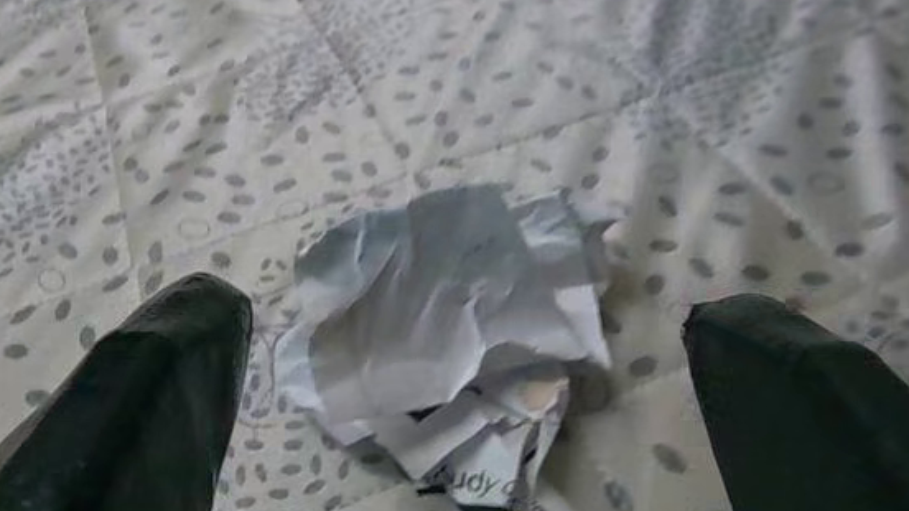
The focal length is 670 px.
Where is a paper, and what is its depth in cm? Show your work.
Location: (452, 304)
Edge pixels: (428, 503), (461, 188)
Apparent span = sqrt((461 - 428)^2 + (503 - 188)^2) = 317 px
True span: about 7.6 cm
Depth = focal length * true span / apparent span = 670 * 7.6 / 317 = 16.1 cm
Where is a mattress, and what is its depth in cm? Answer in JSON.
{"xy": [150, 89], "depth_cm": 28.0}
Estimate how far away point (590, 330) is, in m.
0.17
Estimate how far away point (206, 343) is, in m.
0.08
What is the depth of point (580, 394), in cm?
17.4
